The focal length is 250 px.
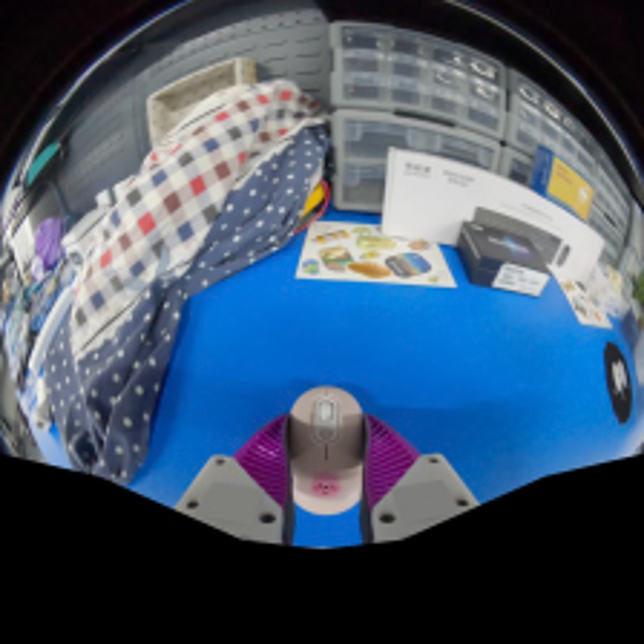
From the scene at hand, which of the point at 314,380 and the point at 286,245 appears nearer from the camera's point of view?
the point at 314,380

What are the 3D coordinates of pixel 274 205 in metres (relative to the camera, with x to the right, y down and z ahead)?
(-0.062, -0.149, 0.297)

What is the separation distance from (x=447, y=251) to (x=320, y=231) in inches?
8.11

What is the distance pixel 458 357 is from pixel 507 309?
132 mm

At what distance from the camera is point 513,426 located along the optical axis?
6.97 inches

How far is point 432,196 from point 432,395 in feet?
0.896

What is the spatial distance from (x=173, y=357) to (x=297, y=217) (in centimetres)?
24.9

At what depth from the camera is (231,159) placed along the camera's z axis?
245mm

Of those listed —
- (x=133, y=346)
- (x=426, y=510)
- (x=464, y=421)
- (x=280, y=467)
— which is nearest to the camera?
(x=426, y=510)

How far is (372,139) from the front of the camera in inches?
12.08

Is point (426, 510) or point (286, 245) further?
point (286, 245)

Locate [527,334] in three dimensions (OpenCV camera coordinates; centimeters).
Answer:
(26.9, 1.8, 24.6)

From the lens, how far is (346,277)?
12.36 inches

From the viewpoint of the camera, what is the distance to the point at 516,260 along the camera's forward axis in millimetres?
265

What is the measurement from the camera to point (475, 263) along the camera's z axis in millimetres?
285

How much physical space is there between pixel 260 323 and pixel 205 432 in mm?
130

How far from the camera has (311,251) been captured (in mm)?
351

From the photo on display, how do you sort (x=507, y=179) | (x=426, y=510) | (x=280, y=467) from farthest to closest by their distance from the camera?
(x=507, y=179) → (x=280, y=467) → (x=426, y=510)

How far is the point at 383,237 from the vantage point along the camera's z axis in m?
0.373

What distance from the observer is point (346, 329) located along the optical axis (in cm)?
26.3

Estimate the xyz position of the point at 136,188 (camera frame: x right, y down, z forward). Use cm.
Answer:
(-20.9, -14.9, 19.0)

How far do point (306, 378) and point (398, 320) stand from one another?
0.118m

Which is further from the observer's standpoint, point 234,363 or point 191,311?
point 191,311
